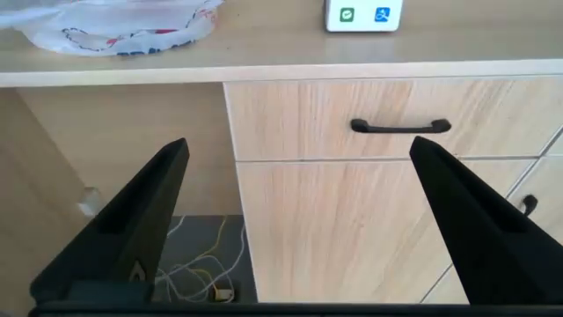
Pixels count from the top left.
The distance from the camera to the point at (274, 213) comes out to 53 centimetres.
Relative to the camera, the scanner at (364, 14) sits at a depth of 37 centimetres.
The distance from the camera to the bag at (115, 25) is 34 centimetres.
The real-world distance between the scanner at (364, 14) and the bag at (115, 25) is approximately 31 centimetres.
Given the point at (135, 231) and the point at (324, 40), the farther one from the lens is the point at (324, 40).
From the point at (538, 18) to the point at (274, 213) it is 52 centimetres.
